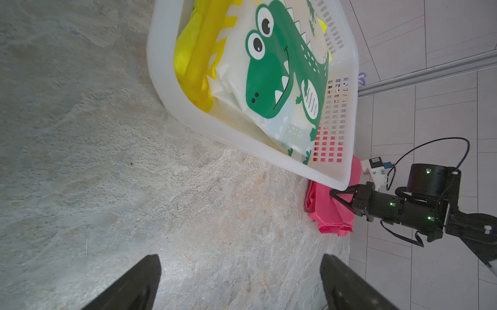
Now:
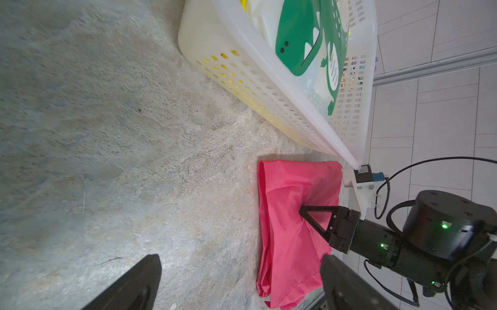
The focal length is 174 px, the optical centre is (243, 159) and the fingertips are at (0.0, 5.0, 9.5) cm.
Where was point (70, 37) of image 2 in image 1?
[72, 118]
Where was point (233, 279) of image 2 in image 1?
[226, 300]
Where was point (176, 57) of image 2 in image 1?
[162, 113]
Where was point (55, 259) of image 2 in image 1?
[64, 297]
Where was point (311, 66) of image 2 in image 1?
[285, 106]
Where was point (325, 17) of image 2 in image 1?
[295, 61]
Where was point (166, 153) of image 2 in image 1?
[156, 195]
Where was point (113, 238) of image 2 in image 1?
[111, 274]
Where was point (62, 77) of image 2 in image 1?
[67, 151]
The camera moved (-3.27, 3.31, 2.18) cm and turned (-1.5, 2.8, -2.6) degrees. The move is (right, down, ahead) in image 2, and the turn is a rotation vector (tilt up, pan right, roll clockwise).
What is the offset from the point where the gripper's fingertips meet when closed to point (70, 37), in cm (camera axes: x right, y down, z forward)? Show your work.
In image 1: (72, 118)
Lens distortion: small
With the camera's turn undone = (72, 118) rotated by (1.5, -2.8, 2.6) degrees = (55, 103)
Parallax in y = 103 - 37 = 66 px
Pixels from centre = 103 - 159 = -56 px
Depth = (focal length * move down - pixels from centre * move ahead) / parallax = (174 * 3.31 - (-56) * 2.18) / 66 = (575.94 - (-122.08)) / 66 = 698.02 / 66 = 10.6 cm
Right of the camera ≈ -10.6 cm
Down from the camera ≈ -7.0 cm
Offset = (right, down, depth) - fingertips = (-10.6, -7.0, 10.6) - (0.0, 5.0, 9.5) = (-10.6, -12.0, 1.1) cm
Between the fingers? no
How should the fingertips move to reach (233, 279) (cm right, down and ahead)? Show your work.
In image 1: (226, 300)
Lens distortion: small
With the camera's turn undone = (226, 300) rotated by (1.5, -2.8, 2.6) degrees = (212, 292)
Parallax in x = 212 - 233 = -21 px
Pixels from centre = 212 - 243 = -31 px
Depth = (focal length * move right - pixels from centre * move ahead) / parallax = (174 * (-3.27) - (-31) * 2.18) / (-21) = (-568.98 - (-67.58)) / (-21) = -501.4 / (-21) = 23.9 cm
Right of the camera ≈ -1.4 cm
Down from the camera ≈ 15.5 cm
Offset = (right, down, depth) - fingertips = (-1.4, 15.5, 23.9) - (0.0, 5.0, 9.5) = (-1.4, 10.5, 14.4) cm
Between the fingers? no
